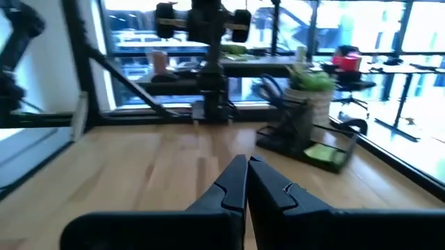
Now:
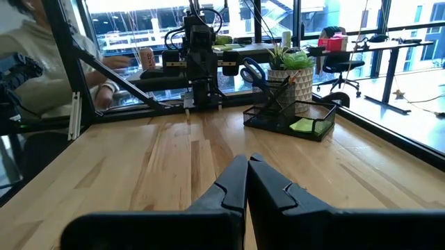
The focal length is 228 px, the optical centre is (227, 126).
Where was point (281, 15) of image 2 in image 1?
[295, 29]
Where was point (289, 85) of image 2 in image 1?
[307, 107]
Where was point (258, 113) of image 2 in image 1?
[271, 134]
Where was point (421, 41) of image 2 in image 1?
[436, 68]
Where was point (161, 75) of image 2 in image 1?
[172, 80]
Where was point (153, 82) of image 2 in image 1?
[163, 86]
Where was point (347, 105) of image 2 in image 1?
[364, 133]
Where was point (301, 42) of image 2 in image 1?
[314, 57]
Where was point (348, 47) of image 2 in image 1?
[363, 68]
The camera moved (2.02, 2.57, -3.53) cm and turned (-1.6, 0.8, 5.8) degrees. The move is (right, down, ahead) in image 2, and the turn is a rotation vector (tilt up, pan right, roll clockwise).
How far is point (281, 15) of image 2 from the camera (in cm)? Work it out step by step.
Match in image 1: (295, 29)
Lens distortion: small
Without the rotation = (295, 29) rotated by (1.6, -0.8, -5.8) degrees = (282, 15)
Disparity in x = 282 - 281 = 1 px, too small to triangulate
Depth by eye ≈ 347.6 cm
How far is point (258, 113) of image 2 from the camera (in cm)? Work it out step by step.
Match in image 1: (271, 134)
Lens distortion: small
Without the rotation = (271, 134) rotated by (1.6, -0.8, -5.8) degrees = (268, 123)
Disparity in x = 268 - 258 = 10 px
Pixels from centre = 268 - 227 = 41 px
Depth = (focal length · move right - pixels from centre · move ahead) / disparity = (228 · 2.02 - 41 · (-3.53)) / 10 = (460.56 - (-144.73)) / 10 = 605.29 / 10 = 60.5 cm
